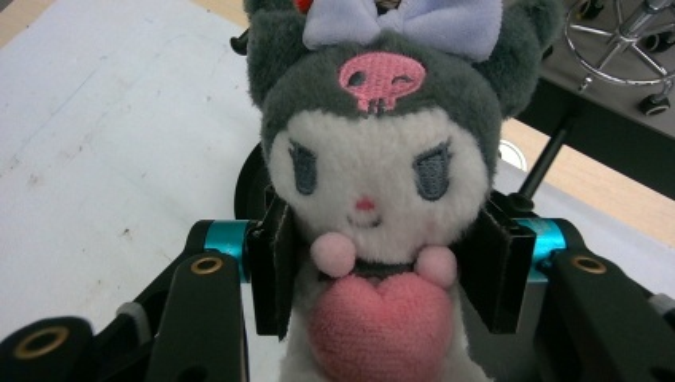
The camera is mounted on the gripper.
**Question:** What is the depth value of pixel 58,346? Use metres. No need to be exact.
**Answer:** 0.05

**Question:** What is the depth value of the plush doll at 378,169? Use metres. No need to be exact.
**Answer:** 0.07

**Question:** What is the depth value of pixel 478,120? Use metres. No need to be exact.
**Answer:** 0.07

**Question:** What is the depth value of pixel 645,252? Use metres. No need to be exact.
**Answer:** 0.28

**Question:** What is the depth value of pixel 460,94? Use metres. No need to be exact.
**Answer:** 0.07

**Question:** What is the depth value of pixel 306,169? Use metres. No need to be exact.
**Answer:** 0.07

